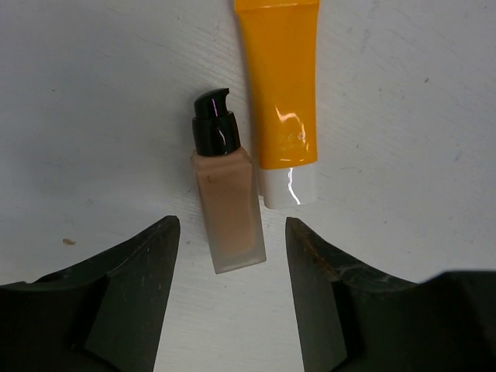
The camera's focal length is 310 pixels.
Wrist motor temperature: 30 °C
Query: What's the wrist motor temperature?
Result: The wrist motor temperature is 30 °C.
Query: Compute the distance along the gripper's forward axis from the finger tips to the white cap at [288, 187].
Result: 3.4 centimetres
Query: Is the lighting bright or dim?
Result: The lighting is fairly dim, with the surface looking grey.
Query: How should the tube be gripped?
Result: Grip it gently across its sides so that it isn't squeezed hard.
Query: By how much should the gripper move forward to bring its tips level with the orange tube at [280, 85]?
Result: 6.6 centimetres
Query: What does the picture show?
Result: A tan bottle with a black pump top and an orange tube with a white cap lie side by side on a pale surface, with dark gripper fingers at the bottom.
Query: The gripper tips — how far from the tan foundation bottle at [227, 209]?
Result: 1.5 centimetres
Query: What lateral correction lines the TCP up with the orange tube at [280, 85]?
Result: Right 2.6 centimetres
